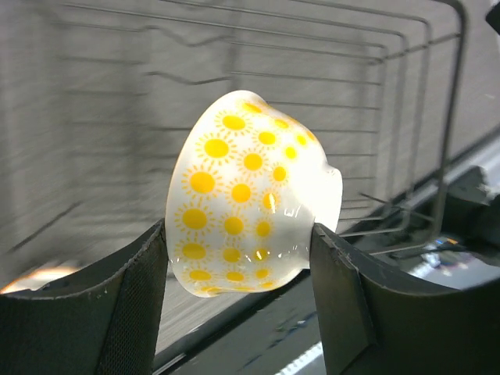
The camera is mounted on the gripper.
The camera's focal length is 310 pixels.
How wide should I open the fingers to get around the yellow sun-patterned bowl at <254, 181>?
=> 6.9cm
